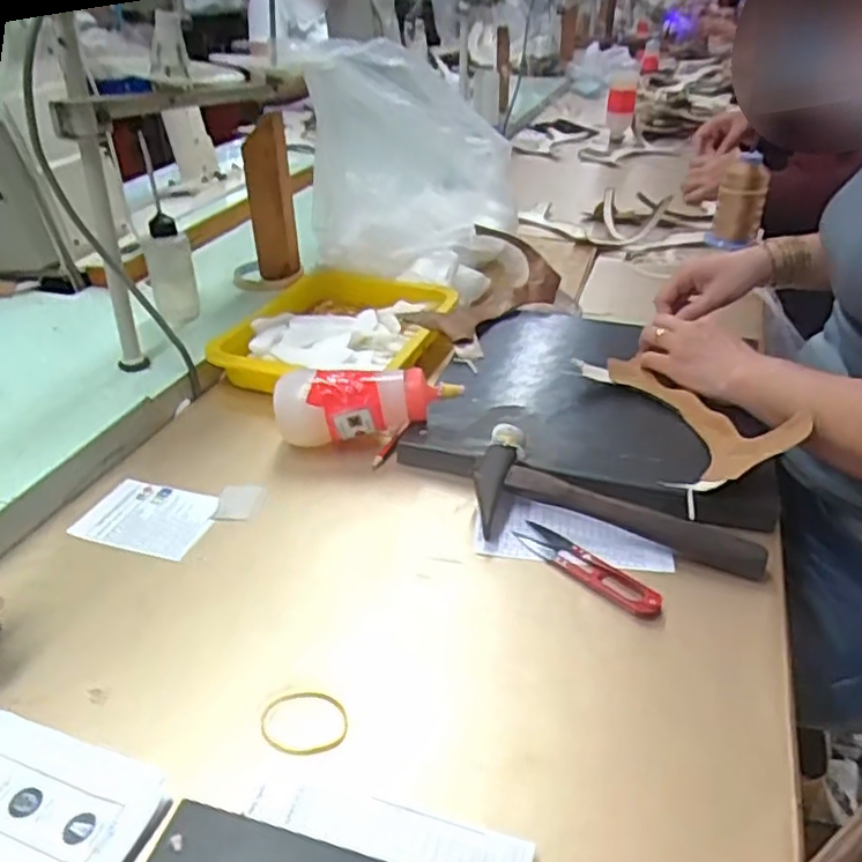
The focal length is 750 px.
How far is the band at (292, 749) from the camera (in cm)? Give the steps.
Opposite edges: (260, 723), (348, 723)
Real size: about 5.0 cm
Size in pixels = 348 - 260 = 88 px
Distance from the camera = focal length * real size / size in pixels = 750 * 5.0 / 88 = 42.6 cm
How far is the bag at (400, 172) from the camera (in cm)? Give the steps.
Opposite edges: (388, 40), (390, 276)
Real size: about 29.0 cm
Size in pixels = sqrt((390 - 388)^2 + (276 - 40)^2) = 236 px
Distance from the camera = focal length * real size / size in pixels = 750 * 29.0 / 236 = 92.2 cm
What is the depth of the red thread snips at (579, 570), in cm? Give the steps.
Opposite edges: (516, 531), (659, 616)
Real size: about 11.7 cm
Size in pixels = sqrt((659 - 516)^2 + (616 - 531)^2) = 166 px
Distance from the camera = focal length * real size / size in pixels = 750 * 11.7 / 166 = 52.9 cm
